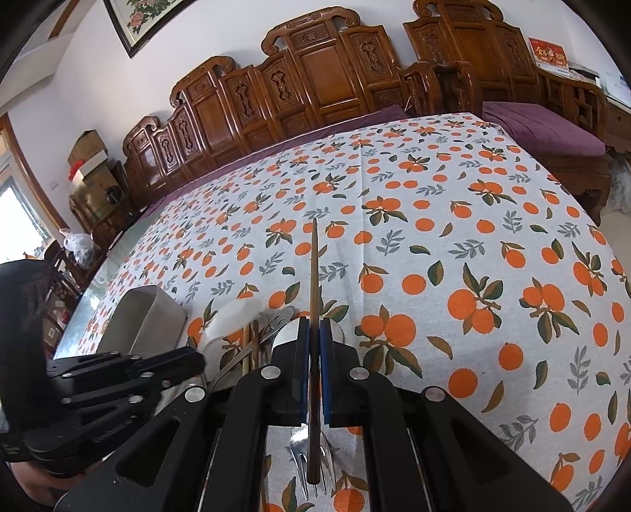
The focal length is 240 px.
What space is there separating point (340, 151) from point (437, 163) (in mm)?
214

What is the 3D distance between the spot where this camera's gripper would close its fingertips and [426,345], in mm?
88

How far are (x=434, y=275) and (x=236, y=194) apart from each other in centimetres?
44.8

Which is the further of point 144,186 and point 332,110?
point 144,186

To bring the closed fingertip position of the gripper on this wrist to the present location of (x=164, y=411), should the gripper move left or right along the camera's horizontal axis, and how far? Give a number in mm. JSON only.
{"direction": "left", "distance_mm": 47}

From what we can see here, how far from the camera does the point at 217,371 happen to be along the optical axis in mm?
208

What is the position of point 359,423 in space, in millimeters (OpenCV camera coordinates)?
(15, 52, 67)

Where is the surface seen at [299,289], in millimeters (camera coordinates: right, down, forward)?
(-14, 23, 242)

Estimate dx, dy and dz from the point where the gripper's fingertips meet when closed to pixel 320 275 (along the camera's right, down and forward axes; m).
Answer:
(0.006, -0.027, 0.116)

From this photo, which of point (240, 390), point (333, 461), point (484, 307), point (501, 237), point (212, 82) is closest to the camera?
point (240, 390)

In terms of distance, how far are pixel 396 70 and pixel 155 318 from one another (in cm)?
126.5

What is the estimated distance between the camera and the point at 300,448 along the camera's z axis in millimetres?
136

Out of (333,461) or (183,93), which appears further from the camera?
(183,93)

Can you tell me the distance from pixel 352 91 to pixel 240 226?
39.65 inches

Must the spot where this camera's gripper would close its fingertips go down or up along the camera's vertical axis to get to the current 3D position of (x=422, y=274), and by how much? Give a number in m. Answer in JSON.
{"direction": "up", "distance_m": 0.029}

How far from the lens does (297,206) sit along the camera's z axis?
35.8 centimetres

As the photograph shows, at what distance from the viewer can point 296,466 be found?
4.97 inches

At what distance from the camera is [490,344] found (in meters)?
0.134

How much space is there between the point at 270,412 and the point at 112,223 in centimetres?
210.7

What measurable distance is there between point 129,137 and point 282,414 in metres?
2.187

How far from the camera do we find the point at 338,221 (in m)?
0.295

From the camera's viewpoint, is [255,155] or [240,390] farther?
[255,155]

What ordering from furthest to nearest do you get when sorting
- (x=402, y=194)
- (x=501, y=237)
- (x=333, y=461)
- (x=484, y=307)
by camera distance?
(x=402, y=194), (x=501, y=237), (x=484, y=307), (x=333, y=461)

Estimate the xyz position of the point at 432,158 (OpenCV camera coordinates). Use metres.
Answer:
(0.185, -0.168, 0.322)

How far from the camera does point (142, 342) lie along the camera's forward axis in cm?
20.6

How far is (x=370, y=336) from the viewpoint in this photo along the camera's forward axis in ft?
0.590

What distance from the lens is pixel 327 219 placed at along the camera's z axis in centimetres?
30.6
